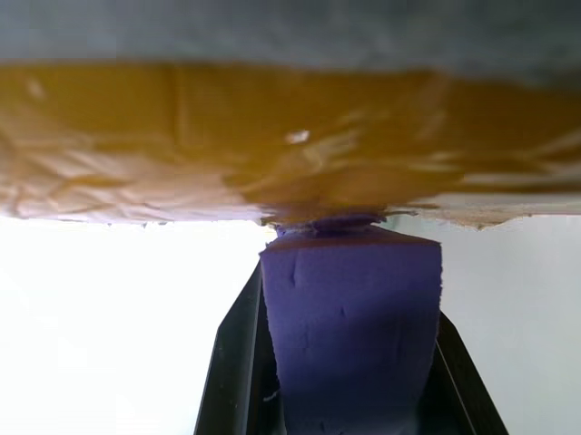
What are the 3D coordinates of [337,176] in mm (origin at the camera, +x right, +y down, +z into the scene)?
(7, -6, 52)

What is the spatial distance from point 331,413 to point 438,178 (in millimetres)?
43

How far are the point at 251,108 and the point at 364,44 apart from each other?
0.046 ft

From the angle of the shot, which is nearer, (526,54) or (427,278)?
(526,54)

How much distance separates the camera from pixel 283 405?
2.43 inches

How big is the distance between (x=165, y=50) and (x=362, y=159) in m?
0.027

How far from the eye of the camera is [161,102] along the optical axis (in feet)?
0.129

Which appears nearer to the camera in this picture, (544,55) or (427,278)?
(544,55)

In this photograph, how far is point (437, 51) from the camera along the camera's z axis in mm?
37

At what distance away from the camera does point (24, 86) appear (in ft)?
0.125

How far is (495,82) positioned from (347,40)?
0.055ft

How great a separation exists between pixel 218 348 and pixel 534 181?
2.33 inches

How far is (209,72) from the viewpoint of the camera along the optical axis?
3.8cm

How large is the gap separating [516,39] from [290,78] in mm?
23

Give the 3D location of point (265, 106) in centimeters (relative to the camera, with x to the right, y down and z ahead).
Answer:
(-0.3, -1.3, 4.1)

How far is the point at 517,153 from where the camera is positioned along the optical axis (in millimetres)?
45

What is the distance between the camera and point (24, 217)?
0.068 meters

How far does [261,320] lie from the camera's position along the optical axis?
0.070 meters

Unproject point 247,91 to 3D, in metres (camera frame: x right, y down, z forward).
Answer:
(-0.005, -0.014, 0.039)

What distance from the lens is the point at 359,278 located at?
0.058m

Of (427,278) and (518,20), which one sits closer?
(518,20)
